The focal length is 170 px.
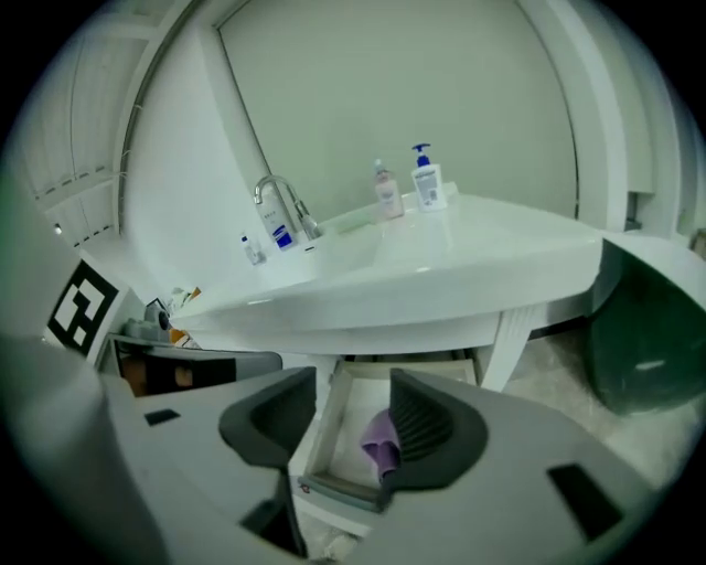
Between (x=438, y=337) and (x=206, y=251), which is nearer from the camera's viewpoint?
(x=438, y=337)

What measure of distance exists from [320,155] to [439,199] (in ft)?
1.960

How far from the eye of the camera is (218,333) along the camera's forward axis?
352 millimetres

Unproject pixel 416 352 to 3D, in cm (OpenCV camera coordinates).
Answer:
(8.2, 9.2, 20.9)

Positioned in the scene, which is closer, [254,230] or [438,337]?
[438,337]

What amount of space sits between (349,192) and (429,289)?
74.3 cm

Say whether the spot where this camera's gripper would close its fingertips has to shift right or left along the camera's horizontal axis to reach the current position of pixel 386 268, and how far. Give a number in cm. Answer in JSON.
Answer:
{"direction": "right", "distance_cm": 3.1}

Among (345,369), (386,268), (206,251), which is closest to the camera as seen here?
(386,268)

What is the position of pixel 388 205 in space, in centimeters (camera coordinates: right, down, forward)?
(9.8, -23.1, 45.5)

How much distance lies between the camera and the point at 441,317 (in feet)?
0.397

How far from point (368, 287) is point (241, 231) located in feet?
2.908

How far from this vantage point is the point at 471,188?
1.903 feet

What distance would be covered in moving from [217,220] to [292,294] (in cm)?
96.5

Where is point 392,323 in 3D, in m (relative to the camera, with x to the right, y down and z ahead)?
(0.031, 0.033, 0.137)

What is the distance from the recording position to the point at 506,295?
9.7 centimetres

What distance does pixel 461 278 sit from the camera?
0.335ft

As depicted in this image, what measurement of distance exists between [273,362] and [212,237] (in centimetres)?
110.1

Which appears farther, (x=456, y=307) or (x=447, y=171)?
(x=447, y=171)

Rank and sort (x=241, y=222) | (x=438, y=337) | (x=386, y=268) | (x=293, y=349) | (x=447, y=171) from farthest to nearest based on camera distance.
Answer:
(x=241, y=222) → (x=447, y=171) → (x=293, y=349) → (x=438, y=337) → (x=386, y=268)

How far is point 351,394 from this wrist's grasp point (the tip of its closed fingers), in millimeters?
279

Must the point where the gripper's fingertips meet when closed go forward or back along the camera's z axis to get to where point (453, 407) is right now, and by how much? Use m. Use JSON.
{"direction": "back", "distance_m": 0.053}

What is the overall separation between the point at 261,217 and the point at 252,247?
0.639 ft

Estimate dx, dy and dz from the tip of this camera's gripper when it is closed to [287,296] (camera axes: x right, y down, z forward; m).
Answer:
(-0.060, -0.042, 0.051)

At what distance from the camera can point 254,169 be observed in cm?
63.6

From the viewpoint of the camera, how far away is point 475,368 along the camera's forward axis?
24.1 centimetres

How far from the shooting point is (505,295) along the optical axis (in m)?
0.097

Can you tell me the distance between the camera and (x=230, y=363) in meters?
0.094
